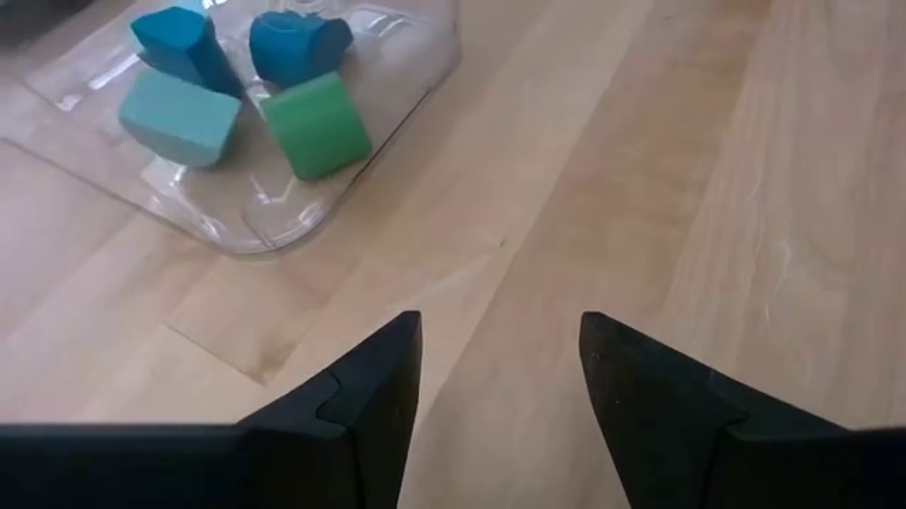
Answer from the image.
If you slide a sheet of paper up over the printed photo from its bottom edge, which of the small blue block at (174, 33) or the green block at (313, 118) gets hidden first? Answer in JSON. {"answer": "the green block"}
Suppose a tracker confused the two and placed the small blue block at (174, 33) at the green block at (313, 118)'s location. In the image, is its error toward the right or left? Answer in JSON. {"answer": "right"}
Of the two upright gridlines in a rule-of-thirds overlay, which one, right or left, is closer to the small blue block at (174, 33)? Answer in JSON. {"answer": "left"}
During a left-to-right gripper sweep in the camera's view, is the green block at (313, 118) reached after or before the gripper's present spot? Answer in JSON. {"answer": "before"}
